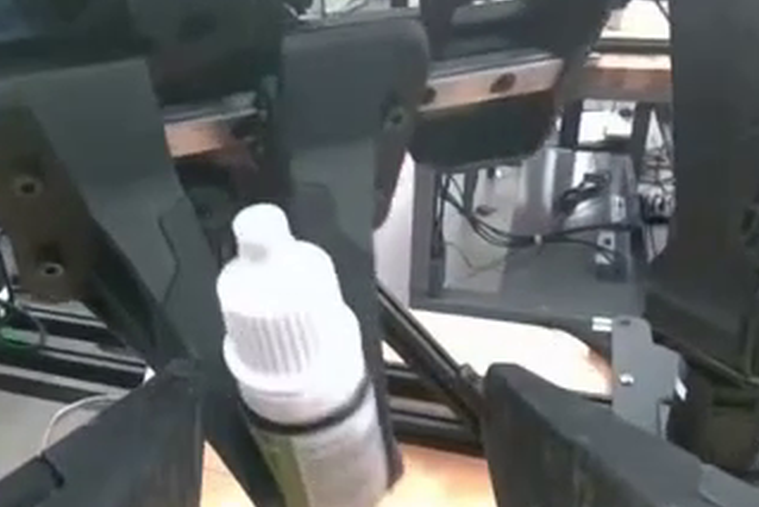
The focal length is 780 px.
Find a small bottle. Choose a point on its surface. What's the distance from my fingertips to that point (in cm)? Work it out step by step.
Where the fingertips would meet: pixel (351, 410), depth ~ 10.9 cm
Small bottle: pixel (296, 365), depth ~ 9.5 cm
Forward = object depth - fingertip depth = 9.5 - 10.9 = -1.4 cm
Right of the fingertips ~ -0.8 cm
Down from the fingertips ~ -0.8 cm
Distance = sqrt(forward**2 + right**2 + down**2) = sqrt((-1.4)**2 + (-0.8)**2 + (-0.8)**2) = 1.8 cm
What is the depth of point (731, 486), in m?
0.069
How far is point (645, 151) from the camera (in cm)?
277.2
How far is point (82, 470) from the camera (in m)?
0.074
